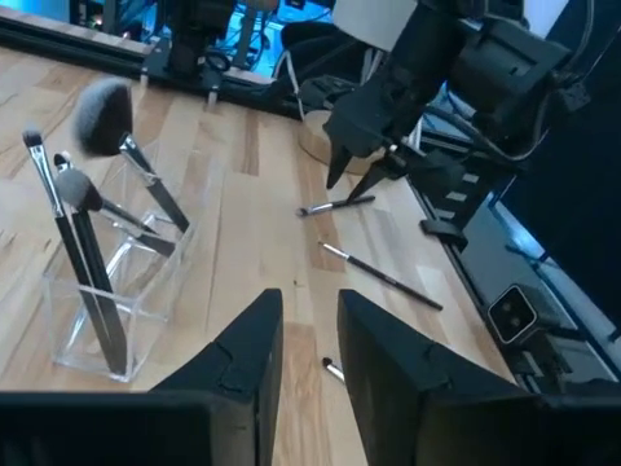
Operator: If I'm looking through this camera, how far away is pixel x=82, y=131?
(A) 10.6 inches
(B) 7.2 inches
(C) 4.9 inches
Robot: A
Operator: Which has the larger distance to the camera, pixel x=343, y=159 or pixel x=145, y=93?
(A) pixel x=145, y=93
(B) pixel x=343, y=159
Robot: A
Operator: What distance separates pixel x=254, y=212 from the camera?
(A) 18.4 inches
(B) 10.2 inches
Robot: A
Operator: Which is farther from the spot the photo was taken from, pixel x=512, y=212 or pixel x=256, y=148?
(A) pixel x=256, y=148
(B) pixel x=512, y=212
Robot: B
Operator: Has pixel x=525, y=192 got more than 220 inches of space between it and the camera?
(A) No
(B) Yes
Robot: A
